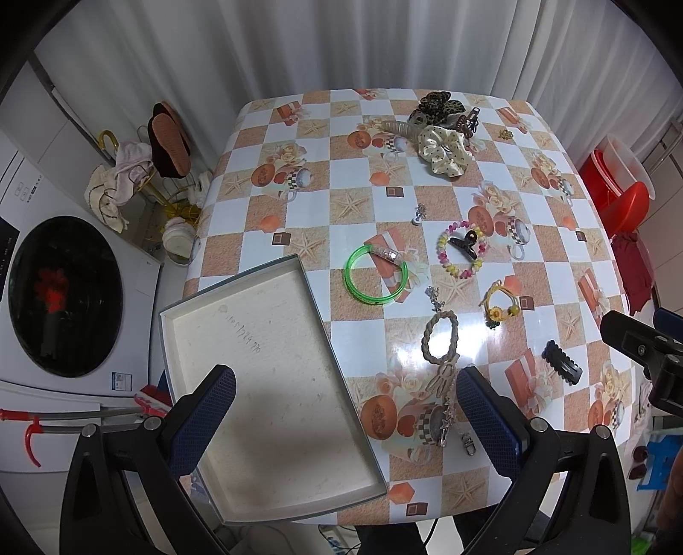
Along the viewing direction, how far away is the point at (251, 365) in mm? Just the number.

292

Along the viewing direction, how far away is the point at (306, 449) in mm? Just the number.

259

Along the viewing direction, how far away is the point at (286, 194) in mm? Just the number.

373

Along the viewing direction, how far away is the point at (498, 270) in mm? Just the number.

314

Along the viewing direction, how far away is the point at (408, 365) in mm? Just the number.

288

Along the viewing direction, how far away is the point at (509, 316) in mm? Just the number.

291

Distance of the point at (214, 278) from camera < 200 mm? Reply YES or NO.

NO.

